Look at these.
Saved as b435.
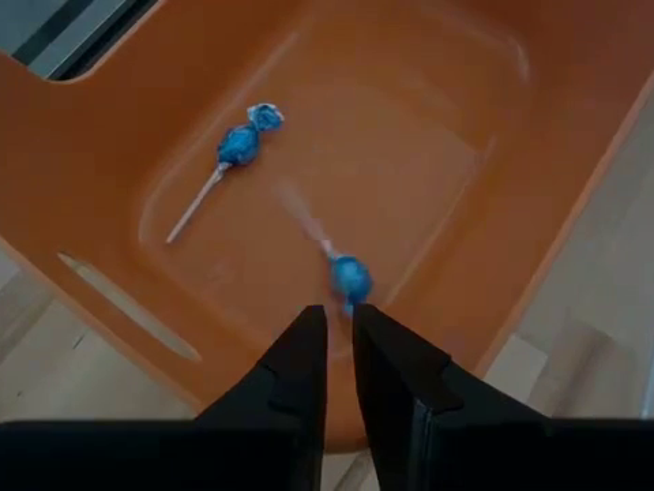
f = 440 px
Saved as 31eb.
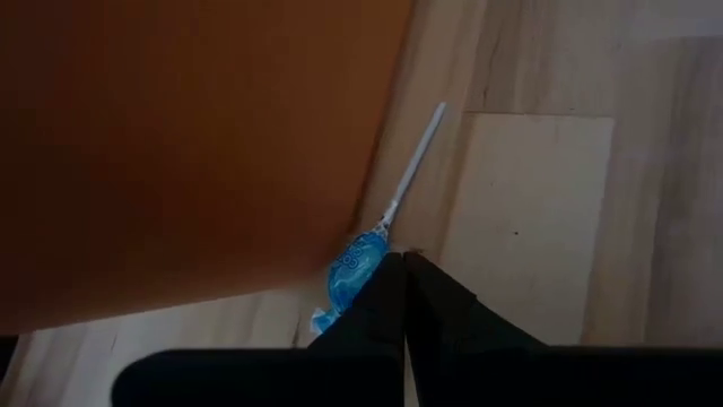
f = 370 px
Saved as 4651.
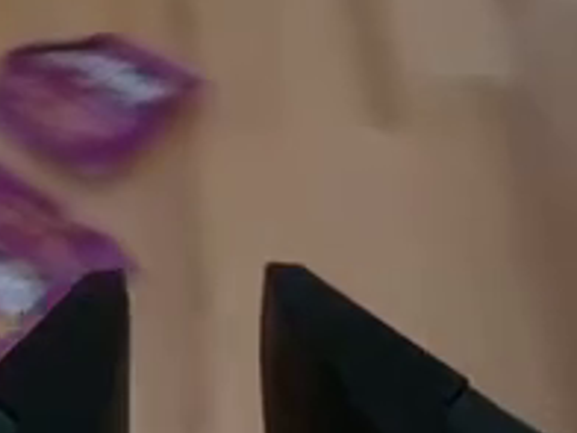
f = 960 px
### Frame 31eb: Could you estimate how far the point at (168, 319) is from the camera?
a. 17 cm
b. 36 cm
a.

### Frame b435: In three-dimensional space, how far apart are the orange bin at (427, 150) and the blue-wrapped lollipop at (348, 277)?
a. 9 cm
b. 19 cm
a.

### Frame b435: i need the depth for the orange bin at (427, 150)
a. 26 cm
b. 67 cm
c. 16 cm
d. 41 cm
a.

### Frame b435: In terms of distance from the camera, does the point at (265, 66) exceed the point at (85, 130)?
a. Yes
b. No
a.

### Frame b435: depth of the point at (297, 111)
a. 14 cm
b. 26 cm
b.

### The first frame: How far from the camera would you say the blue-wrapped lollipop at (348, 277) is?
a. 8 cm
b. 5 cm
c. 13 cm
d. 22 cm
d.

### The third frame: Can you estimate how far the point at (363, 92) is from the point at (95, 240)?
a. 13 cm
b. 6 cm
a.

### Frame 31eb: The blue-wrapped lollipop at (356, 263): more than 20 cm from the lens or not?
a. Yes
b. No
b.

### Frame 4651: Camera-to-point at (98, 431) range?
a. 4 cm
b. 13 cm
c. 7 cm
c.

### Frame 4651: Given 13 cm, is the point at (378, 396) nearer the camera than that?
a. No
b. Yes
b.

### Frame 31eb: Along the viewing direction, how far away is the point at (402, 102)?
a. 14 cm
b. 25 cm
a.

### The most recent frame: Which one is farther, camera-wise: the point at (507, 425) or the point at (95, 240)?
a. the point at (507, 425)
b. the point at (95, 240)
b.

